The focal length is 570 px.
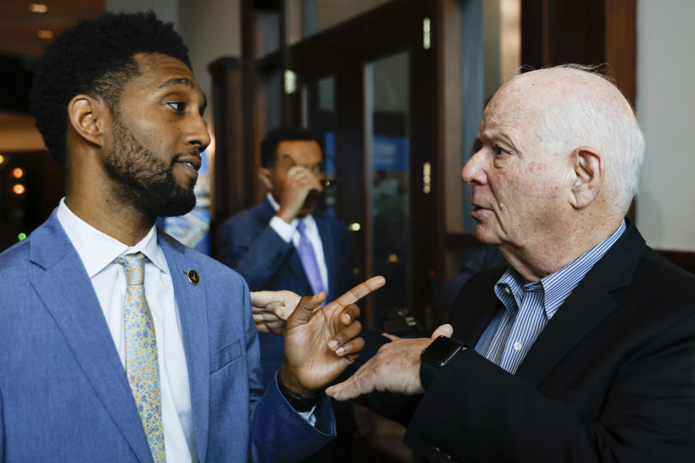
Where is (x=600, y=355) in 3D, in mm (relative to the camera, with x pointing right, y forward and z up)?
(446, 1006, -219)

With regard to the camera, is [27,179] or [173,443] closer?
[173,443]

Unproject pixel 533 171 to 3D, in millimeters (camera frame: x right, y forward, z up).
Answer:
(381, 1168, 122)

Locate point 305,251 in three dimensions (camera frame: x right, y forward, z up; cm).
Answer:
(-19, 261, -9)

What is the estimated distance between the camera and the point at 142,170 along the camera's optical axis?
112 cm

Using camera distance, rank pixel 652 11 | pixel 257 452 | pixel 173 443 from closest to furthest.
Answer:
pixel 173 443
pixel 257 452
pixel 652 11

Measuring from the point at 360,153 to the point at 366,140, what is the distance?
0.31ft

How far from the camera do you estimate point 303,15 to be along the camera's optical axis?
4277 mm

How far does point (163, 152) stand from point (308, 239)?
5.00ft

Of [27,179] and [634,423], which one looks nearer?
[634,423]

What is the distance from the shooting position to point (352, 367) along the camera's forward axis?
1444mm

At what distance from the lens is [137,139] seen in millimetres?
1121

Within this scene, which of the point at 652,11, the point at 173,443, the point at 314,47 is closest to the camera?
the point at 173,443

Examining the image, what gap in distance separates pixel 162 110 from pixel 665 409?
3.42 feet

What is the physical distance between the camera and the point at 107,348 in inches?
39.3

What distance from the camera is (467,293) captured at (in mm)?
1530

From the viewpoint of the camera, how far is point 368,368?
3.50ft

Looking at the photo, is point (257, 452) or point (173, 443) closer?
point (173, 443)

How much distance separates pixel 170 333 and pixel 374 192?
91.8 inches

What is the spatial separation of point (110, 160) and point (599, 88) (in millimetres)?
983

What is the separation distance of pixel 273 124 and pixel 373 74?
5.06 feet

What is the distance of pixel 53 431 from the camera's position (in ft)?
3.03

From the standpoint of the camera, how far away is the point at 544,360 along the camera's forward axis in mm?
1065
